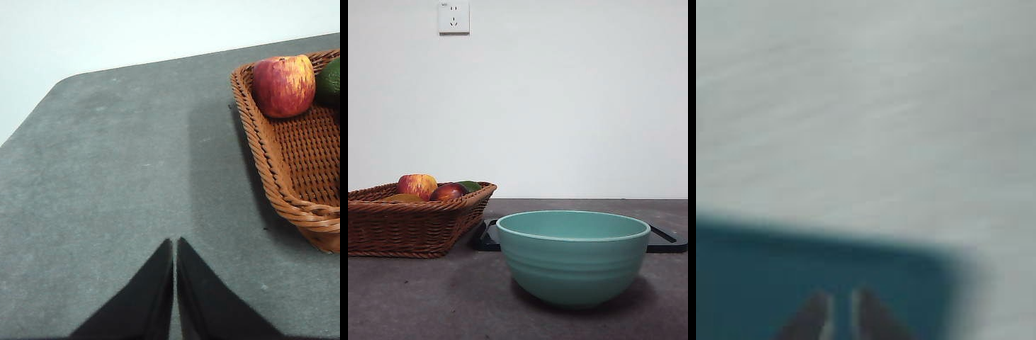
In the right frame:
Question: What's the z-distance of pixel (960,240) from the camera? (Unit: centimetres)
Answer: Estimated at 47.9 cm.

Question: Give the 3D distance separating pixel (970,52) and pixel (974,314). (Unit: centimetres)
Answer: That's roughly 26.5 cm.

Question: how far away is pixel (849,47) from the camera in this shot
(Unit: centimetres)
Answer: It's 65.9 cm away.

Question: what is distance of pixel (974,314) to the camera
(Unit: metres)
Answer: Close to 0.435 m.

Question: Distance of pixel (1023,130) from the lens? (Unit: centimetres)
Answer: That's 55.3 cm.

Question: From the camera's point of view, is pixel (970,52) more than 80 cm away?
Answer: No

